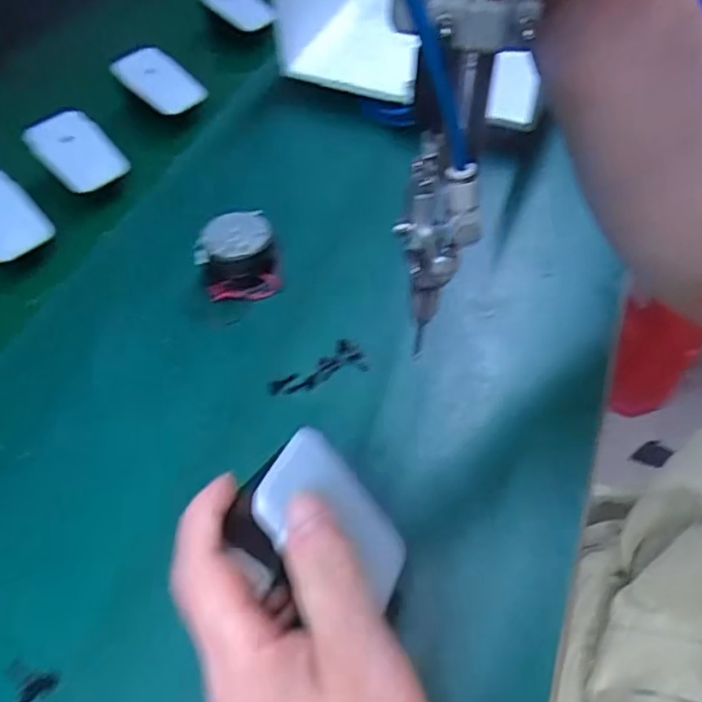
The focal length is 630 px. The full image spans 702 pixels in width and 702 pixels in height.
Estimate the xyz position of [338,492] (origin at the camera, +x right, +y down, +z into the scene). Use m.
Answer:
(-0.005, 0.052, 0.232)

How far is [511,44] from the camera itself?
17.9 centimetres

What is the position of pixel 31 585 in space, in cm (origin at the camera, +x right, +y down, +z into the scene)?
(-15.5, 11.4, 30.4)

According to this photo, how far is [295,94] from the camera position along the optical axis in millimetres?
547

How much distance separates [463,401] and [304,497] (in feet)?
0.56

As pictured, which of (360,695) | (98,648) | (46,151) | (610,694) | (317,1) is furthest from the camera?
(317,1)

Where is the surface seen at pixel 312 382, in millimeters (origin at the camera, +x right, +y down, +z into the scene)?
(-23, 19, 369)

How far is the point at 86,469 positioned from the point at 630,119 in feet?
1.01

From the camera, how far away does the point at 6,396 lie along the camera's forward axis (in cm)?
36.2

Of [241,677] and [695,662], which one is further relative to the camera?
[695,662]

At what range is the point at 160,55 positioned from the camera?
0.53 metres

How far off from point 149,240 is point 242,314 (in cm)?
11.3

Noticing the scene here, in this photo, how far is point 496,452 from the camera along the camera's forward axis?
0.35m

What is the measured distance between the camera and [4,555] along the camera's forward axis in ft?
1.02

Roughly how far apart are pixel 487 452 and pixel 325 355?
0.11 meters

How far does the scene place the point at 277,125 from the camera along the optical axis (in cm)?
53.1

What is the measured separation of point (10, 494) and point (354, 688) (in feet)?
0.77

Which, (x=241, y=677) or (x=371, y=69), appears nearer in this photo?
(x=241, y=677)

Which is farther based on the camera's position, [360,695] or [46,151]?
[46,151]

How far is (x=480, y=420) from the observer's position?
35.7cm

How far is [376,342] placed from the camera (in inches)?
15.89

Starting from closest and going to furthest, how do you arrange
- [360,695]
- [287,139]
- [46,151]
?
1. [360,695]
2. [46,151]
3. [287,139]

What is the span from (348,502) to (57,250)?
331mm
